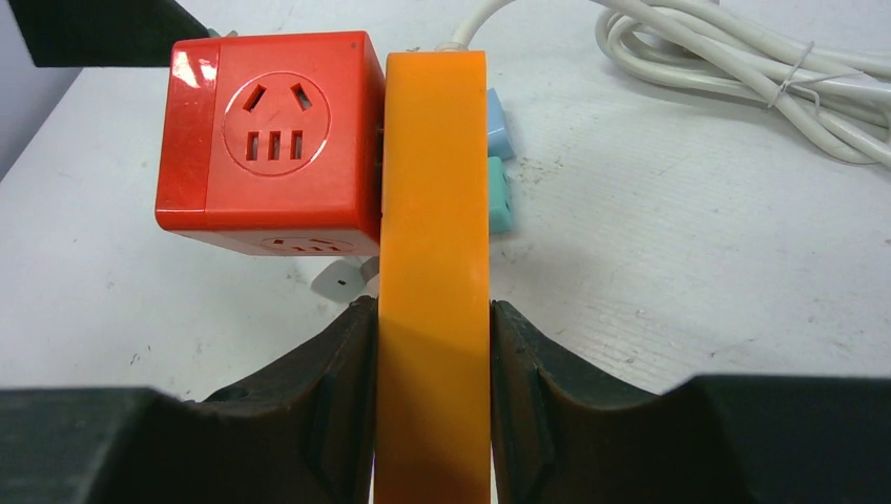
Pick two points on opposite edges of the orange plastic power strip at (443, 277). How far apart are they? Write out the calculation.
True span: about 2.9 cm
Edges: (381, 276), (488, 279)
Apparent span = sqrt((488 - 381)^2 + (279 - 276)^2) = 107 px
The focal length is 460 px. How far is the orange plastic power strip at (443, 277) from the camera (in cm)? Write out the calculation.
Depth = focal length * true span / apparent span = 460 * 2.9 / 107 = 12.5 cm
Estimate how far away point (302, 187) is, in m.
0.121
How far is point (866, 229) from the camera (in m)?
0.207
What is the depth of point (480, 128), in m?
0.133
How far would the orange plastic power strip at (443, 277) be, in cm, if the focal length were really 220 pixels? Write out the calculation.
Depth = focal length * true span / apparent span = 220 * 2.9 / 107 = 6.0 cm
